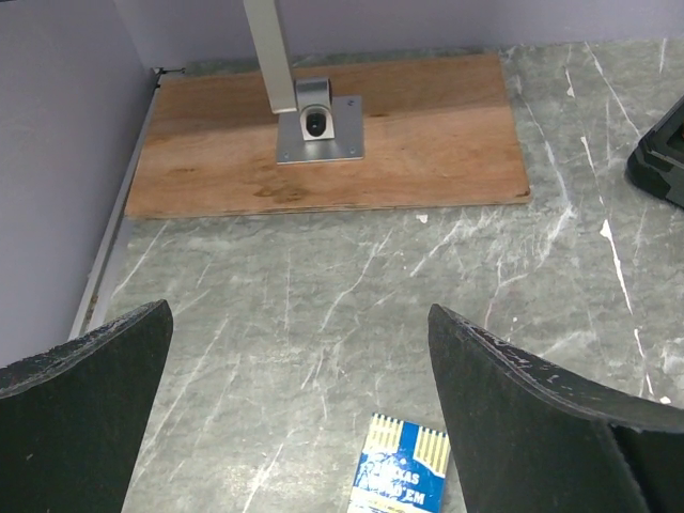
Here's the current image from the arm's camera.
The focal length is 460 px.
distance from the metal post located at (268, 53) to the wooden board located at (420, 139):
192 millimetres
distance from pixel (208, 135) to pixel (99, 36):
184 millimetres
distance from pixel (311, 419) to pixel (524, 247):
263 millimetres
